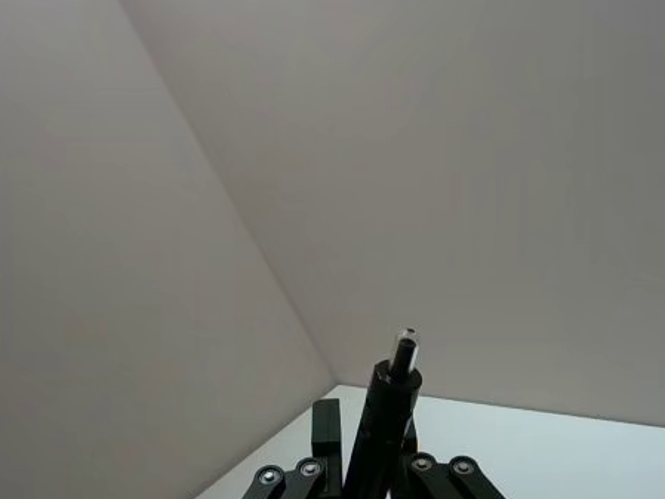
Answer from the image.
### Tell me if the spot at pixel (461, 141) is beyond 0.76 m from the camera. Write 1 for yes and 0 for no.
0

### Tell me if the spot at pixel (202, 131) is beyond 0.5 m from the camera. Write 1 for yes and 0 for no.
1

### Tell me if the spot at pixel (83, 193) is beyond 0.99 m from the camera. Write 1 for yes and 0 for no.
0

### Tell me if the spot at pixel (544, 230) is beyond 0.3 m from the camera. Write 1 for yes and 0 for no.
1

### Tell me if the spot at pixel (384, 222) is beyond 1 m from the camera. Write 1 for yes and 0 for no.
0

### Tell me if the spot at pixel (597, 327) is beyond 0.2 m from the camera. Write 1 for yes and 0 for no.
1

